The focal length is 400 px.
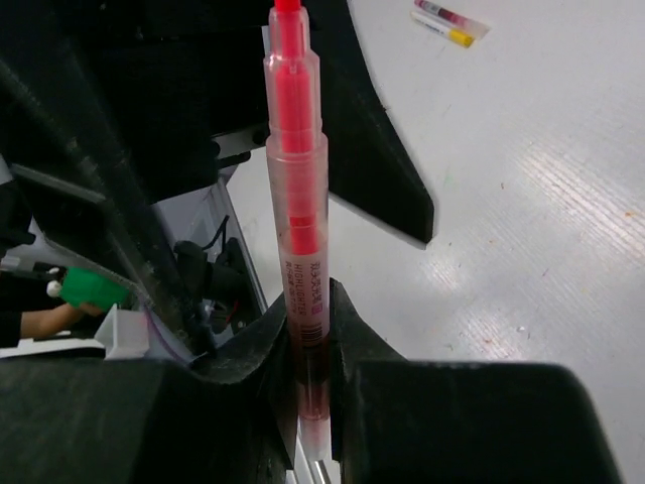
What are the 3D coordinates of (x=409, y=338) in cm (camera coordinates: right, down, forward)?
(8.3, 10.3, 41.7)

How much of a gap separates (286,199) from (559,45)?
42.1 cm

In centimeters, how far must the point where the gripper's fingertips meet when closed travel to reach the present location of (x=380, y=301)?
32.0

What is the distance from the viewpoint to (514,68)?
1.322 feet

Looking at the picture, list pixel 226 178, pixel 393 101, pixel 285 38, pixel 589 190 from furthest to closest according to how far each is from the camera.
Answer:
pixel 226 178
pixel 393 101
pixel 589 190
pixel 285 38

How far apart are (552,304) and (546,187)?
104 mm

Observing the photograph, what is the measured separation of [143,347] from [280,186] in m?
0.99

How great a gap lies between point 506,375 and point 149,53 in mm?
132

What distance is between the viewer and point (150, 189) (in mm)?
137

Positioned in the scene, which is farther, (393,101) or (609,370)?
(393,101)

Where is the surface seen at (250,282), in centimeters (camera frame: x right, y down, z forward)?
(-13.5, 7.1, 66.6)

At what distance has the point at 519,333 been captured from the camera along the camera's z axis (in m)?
0.34

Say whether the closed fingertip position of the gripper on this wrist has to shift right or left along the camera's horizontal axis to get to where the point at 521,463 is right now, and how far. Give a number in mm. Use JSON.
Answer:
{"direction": "right", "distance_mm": 20}

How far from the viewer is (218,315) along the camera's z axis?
0.68 meters

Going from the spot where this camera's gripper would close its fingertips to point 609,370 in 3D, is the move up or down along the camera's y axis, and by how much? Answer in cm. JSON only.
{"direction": "down", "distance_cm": 7.6}

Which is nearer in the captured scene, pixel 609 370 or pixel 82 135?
pixel 82 135

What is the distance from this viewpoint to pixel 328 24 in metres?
0.12

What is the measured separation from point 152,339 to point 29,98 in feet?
3.12

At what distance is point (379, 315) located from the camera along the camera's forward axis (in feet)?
1.49

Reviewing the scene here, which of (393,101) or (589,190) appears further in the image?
(393,101)

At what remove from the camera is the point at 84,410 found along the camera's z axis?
0.03 meters

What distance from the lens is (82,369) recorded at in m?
0.03

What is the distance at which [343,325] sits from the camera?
0.320ft

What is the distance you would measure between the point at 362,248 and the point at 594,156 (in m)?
0.26

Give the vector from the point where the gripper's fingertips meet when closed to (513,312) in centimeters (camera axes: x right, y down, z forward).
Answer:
(16.5, 4.4, 19.6)

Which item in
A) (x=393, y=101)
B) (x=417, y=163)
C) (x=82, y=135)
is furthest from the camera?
(x=393, y=101)

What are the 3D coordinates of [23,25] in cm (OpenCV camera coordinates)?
(-6.6, -4.6, 8.5)
